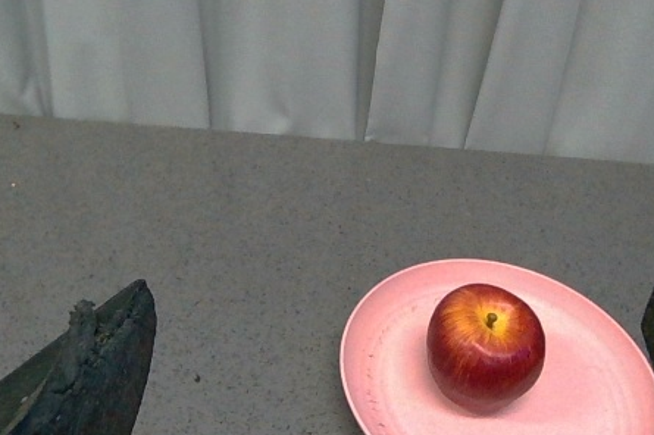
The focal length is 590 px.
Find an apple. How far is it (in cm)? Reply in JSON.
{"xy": [485, 344], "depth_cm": 38.0}
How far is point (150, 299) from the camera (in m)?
0.10
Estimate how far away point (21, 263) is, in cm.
53.0
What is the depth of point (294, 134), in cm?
76.9
